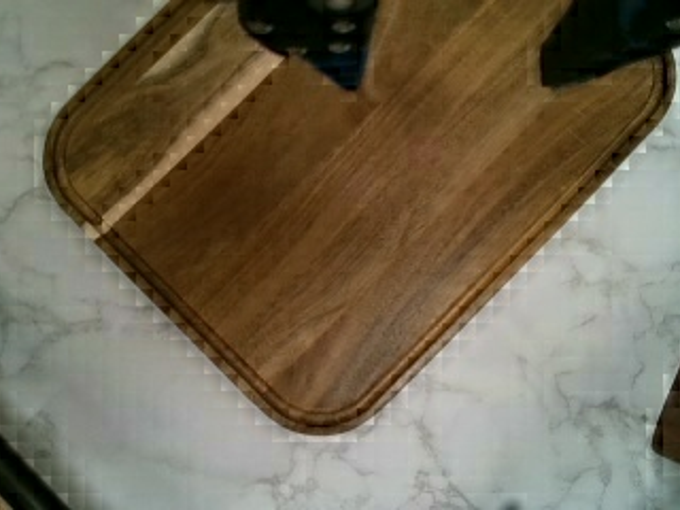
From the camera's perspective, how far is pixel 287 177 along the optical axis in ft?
1.517

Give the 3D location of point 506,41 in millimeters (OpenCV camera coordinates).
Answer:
(120, -154, 476)

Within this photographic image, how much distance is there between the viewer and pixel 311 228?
0.459 meters

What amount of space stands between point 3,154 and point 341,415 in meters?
0.311

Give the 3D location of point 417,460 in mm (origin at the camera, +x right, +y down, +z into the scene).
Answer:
(53, 142, 456)

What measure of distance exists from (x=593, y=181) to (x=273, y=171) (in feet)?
0.742

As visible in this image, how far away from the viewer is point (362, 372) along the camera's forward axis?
448 mm

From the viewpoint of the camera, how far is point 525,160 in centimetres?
46.5

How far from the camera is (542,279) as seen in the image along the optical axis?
0.471 meters

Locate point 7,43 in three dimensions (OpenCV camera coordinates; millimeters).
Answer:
(-249, -159, 486)

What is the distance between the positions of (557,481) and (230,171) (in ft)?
1.024

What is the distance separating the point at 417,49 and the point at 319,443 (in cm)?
28.7

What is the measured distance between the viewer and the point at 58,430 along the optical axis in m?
0.459

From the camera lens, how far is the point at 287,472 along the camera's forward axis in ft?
1.492

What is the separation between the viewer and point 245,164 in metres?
0.464

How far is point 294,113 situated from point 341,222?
85 mm

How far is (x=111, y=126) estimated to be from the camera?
47.2cm

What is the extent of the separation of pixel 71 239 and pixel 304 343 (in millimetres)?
186
